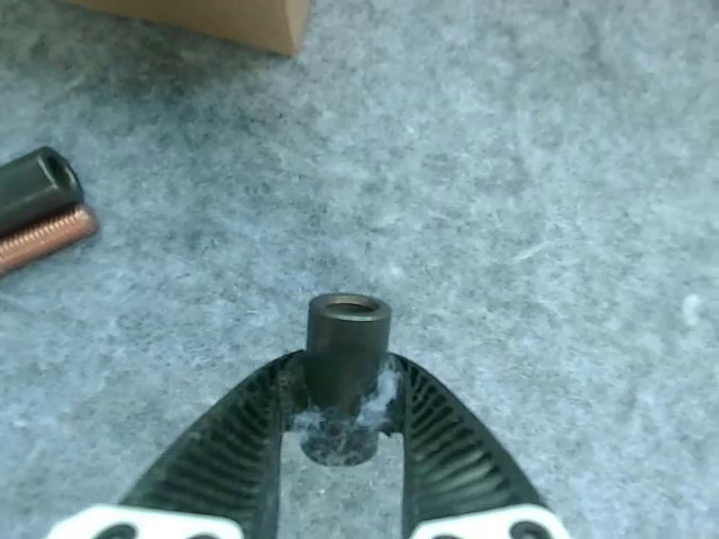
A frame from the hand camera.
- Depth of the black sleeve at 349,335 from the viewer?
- Maybe 104 mm.
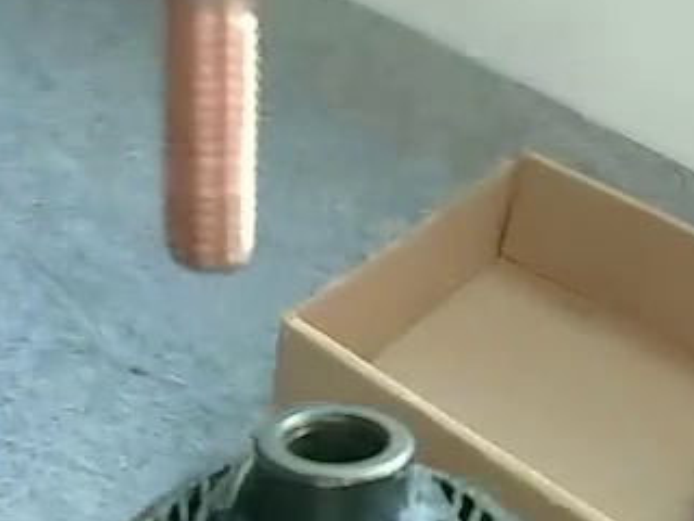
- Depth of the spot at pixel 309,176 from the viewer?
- Maybe 452 mm.
